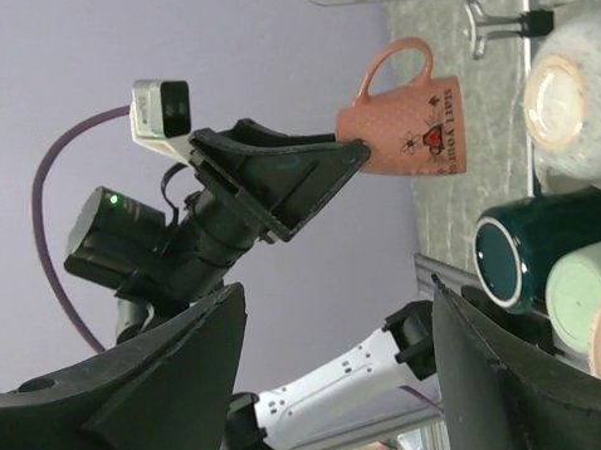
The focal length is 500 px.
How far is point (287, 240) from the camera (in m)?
0.352
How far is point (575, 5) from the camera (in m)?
0.419
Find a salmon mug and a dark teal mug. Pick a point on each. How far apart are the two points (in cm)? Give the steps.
Salmon mug: pixel (410, 125), depth ≈ 33.1 cm
Dark teal mug: pixel (522, 236), depth ≈ 34.0 cm
Gap in the image plane ≈ 10.8 cm
Depth gap = 34.0 - 33.1 = 0.9 cm
Straight-line distance = √(gap in the image plane² + depth gap²) = √(10.8² + 0.9²) = 10.8 cm
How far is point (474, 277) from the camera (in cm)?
70.8
